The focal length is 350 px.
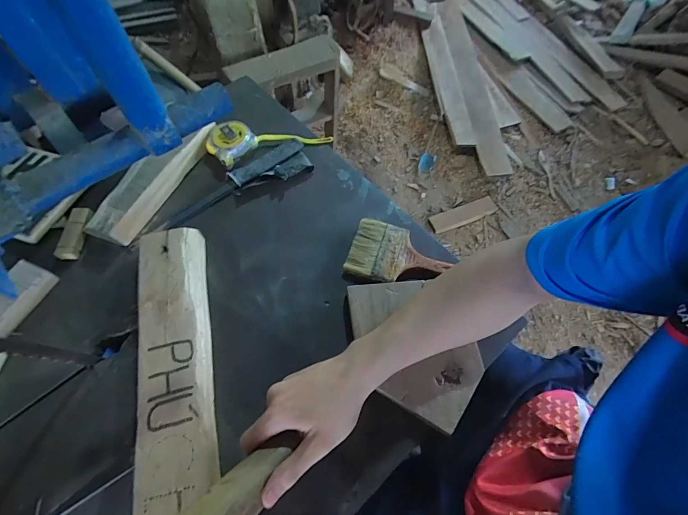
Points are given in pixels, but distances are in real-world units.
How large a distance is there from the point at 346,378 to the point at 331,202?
0.939 ft

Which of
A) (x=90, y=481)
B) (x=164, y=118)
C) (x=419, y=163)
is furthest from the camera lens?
(x=419, y=163)

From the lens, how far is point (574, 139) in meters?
1.628

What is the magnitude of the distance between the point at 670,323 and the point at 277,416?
1.016 feet

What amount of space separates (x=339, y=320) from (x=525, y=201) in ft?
4.372

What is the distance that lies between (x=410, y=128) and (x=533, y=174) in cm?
60.0

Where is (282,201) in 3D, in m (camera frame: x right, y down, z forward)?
(-0.094, -0.085, 0.532)

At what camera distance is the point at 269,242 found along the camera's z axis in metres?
0.497

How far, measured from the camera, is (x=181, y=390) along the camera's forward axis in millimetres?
381

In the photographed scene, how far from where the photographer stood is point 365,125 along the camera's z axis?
1.729 meters

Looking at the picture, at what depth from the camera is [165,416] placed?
1.211 ft

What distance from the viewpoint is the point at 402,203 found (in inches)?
58.72

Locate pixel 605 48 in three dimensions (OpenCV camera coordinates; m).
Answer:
(1.315, -1.054, 1.773)

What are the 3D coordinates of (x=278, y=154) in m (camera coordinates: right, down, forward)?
(-0.106, -0.167, 0.570)

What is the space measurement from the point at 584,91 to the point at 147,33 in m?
2.328

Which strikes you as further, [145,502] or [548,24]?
[548,24]

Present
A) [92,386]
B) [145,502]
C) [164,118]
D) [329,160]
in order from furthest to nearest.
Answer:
[329,160]
[92,386]
[145,502]
[164,118]

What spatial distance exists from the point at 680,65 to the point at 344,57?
151.5cm

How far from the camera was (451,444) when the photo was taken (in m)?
0.414

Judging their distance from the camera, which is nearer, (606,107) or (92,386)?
(92,386)

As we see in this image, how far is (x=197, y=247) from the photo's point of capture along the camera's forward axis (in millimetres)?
473

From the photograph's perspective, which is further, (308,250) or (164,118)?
(308,250)

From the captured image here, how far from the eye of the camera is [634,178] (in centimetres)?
149.3
